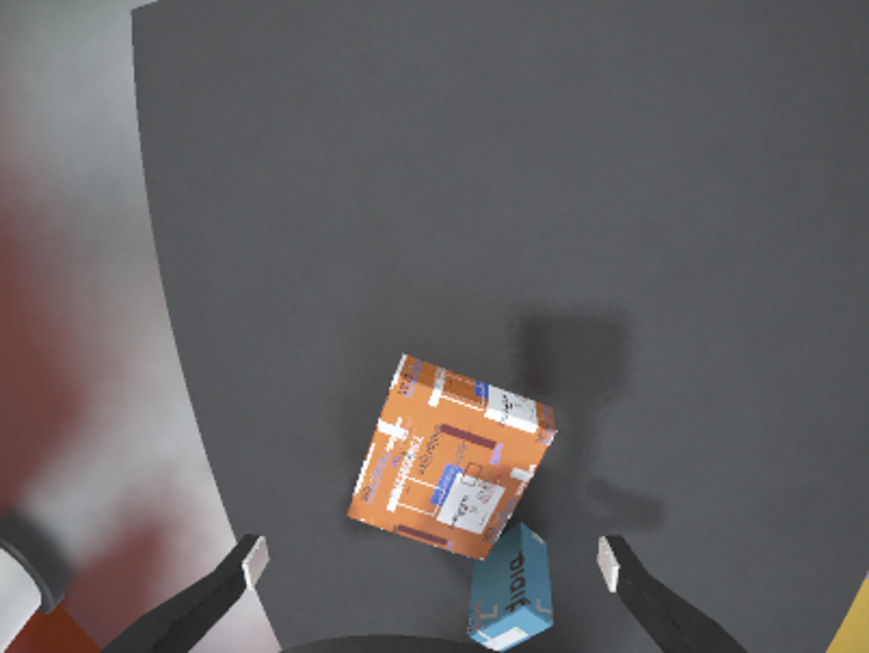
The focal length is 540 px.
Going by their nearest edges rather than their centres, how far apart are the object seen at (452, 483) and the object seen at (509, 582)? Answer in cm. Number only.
0.6
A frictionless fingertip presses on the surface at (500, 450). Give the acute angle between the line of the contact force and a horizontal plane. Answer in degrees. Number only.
90
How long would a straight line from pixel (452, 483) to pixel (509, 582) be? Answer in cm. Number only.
5.5
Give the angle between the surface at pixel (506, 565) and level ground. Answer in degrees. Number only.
90
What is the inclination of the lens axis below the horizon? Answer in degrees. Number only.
69
